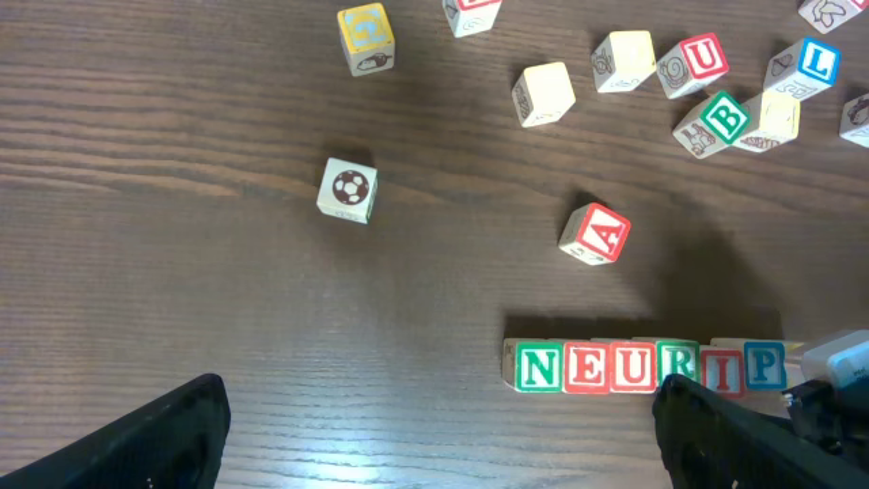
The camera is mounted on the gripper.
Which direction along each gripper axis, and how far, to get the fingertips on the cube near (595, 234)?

right by 100 millimeters; down by 44 millimeters; forward by 182 millimeters

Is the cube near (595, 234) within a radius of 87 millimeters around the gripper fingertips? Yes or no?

no

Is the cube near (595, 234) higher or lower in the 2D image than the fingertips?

higher

